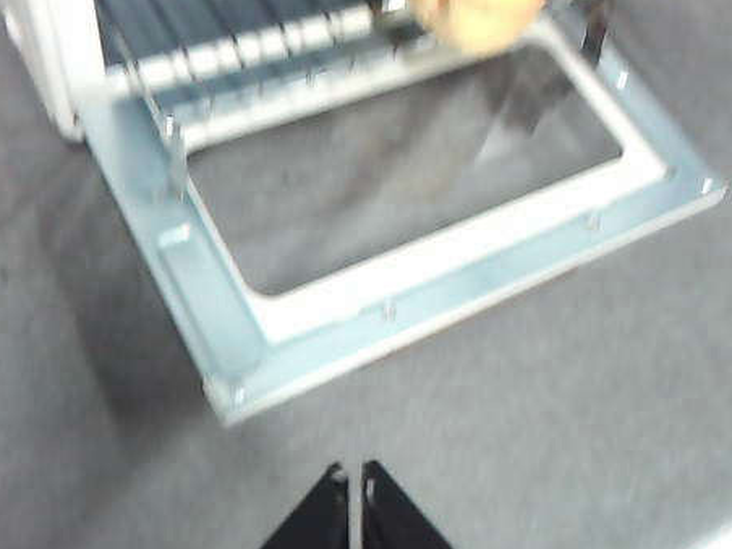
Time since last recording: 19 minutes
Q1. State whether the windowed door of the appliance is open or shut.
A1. Open

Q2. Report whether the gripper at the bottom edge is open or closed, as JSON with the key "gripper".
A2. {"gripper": "closed"}

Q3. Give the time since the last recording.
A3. 19 minutes

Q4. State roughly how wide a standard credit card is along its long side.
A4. A standard credit card is about 8.6 centimetres wide.

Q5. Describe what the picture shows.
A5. A blurry view of a pale blue and white oven-like appliance on a grey surface, with its windowed door folded down, a rounded tan object near the top and black gripper tips at the bottom.

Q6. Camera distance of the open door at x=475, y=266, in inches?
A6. 13.3 inches.

